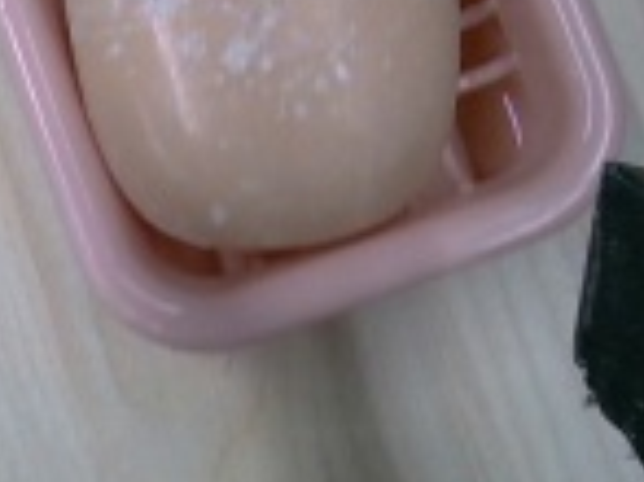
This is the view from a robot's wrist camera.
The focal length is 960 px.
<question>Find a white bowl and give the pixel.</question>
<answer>I don't see the white bowl anywhere in the frame.</answer>
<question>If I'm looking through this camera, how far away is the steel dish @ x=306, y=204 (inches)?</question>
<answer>I can't see the steel dish here.</answer>
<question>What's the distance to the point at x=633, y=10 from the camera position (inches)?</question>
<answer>About 7in</answer>
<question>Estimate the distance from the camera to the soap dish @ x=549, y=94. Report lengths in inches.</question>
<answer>About 6in</answer>
